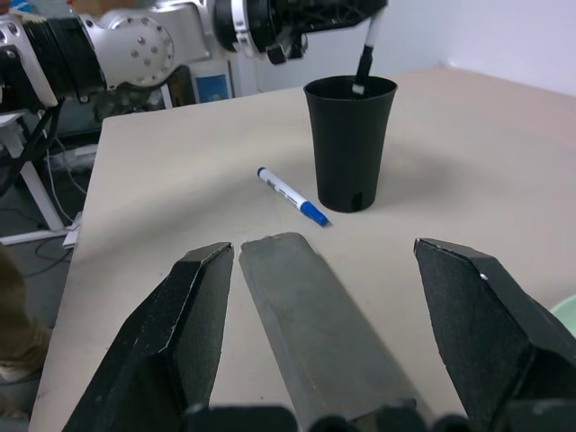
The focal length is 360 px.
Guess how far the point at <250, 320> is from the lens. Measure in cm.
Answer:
~25.0 centimetres
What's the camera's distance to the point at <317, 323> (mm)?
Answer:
~221 millimetres
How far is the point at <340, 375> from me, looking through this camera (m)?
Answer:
~0.190 metres
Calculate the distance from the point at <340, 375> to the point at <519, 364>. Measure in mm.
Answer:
~143 millimetres
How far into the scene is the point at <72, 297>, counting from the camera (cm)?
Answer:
~28.6 centimetres
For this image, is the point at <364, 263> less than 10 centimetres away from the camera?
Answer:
No
